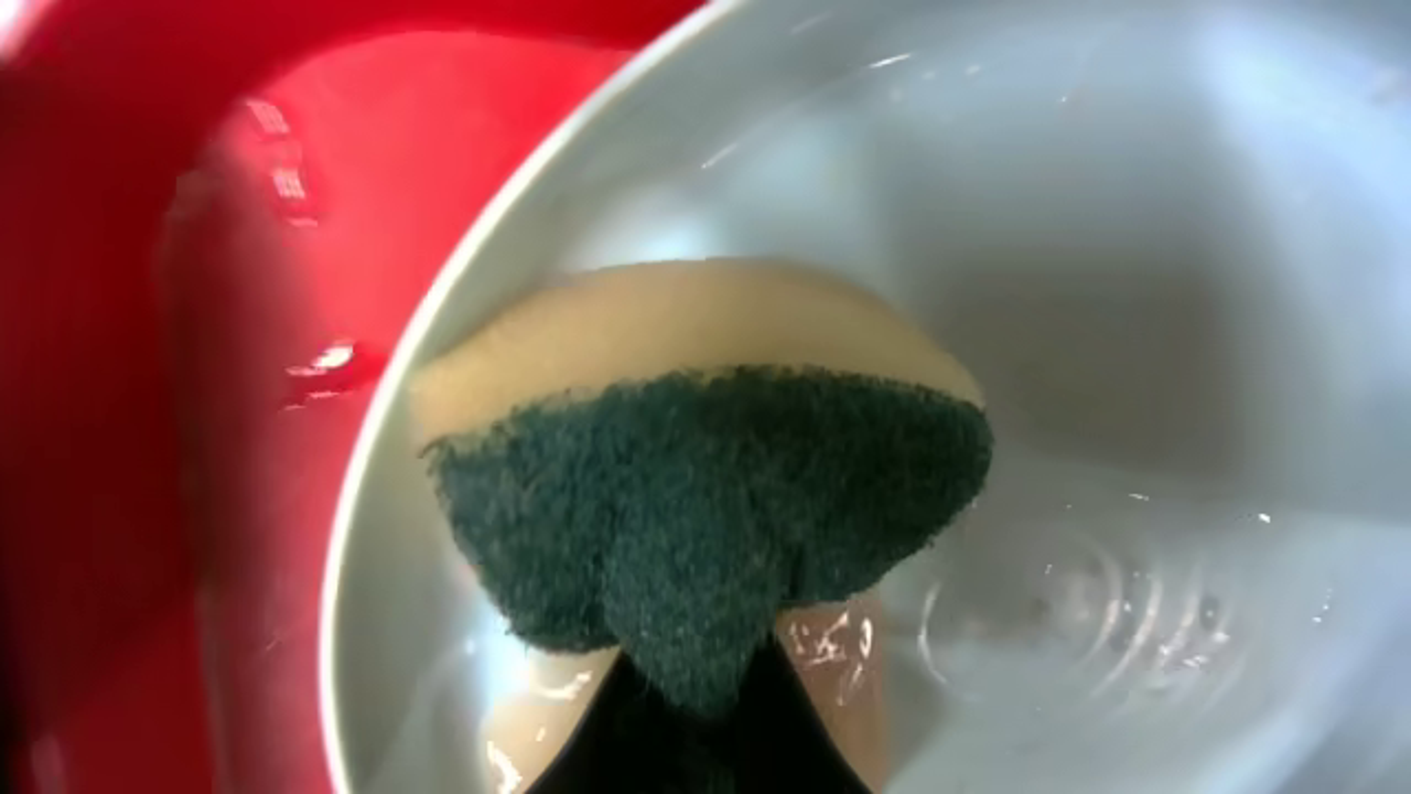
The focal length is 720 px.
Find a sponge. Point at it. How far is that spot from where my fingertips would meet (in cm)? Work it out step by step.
Where the fingertips would meet: pixel (700, 652), depth ≈ 9.5 cm
Sponge: pixel (708, 440), depth ≈ 7.1 cm
Forward = object depth − fingertip depth = 7.1 − 9.5 = -2.4 cm
Right of the fingertips ≈ 0.1 cm
Down from the fingertips ≈ -3.0 cm
Distance = √(forward² + right² + down²) = √((-2.4)² + 0.1² + (-3.0)²) = 3.8 cm
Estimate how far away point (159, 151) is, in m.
0.077
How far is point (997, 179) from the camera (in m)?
0.085
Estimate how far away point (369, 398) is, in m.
0.090
